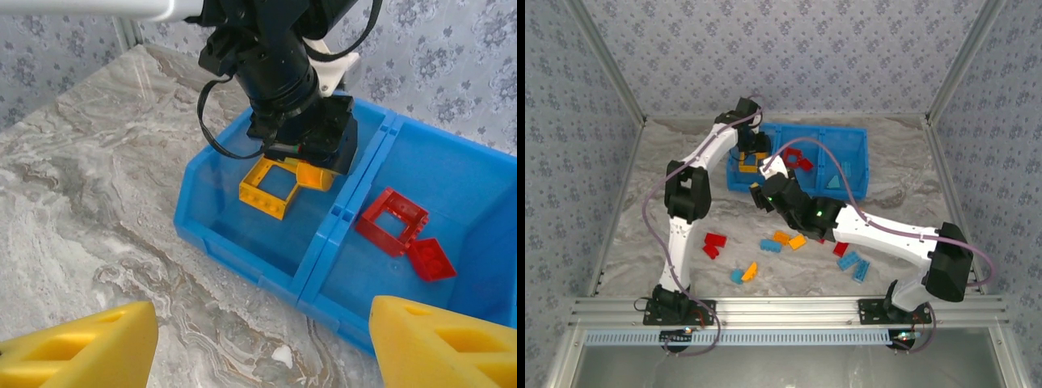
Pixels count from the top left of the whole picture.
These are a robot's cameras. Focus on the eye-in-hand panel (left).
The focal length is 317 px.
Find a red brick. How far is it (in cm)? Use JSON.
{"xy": [430, 258], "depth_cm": 35.3}
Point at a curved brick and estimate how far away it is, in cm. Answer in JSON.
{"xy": [317, 175], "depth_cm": 33.4}
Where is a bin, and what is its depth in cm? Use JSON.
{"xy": [243, 258], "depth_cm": 31.1}
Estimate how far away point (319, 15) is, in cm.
22.0
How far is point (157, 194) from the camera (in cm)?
42.5
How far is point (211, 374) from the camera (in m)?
0.296
